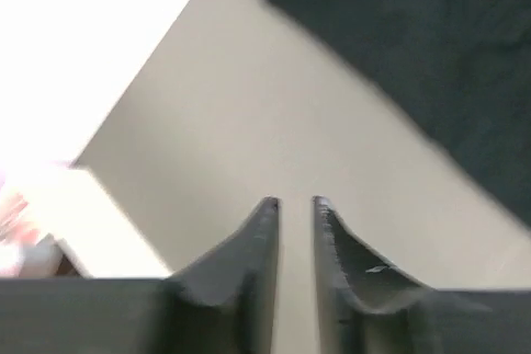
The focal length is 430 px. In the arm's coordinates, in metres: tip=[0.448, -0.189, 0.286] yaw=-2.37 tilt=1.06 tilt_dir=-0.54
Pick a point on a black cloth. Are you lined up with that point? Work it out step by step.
Black cloth: at (479, 2)
Spot straight below the gripper: (417, 209)
Error right in the image ≈ 0.062 m
Error up in the image ≈ 0.176 m
Image right, in the arm's axes = (cos(yaw), sin(yaw)) = (cos(-2.37), sin(-2.37)) = (-0.717, -0.697)
Image up, in the arm's axes = (-sin(yaw), cos(yaw)) = (0.697, -0.717)
Move = error right × image right + error up × image up = 0.062 × (-0.717, -0.697) + 0.176 × (0.697, -0.717) = (0.078, -0.169) m
Goal = tip + move = (0.448, -0.189) + (0.078, -0.169) = (0.526, -0.358) m
Distance to move = √(0.078² + (-0.169)²) = 0.186 m
Lined up (within 0.02 m)? 0.186 ≥ 0.02, so no
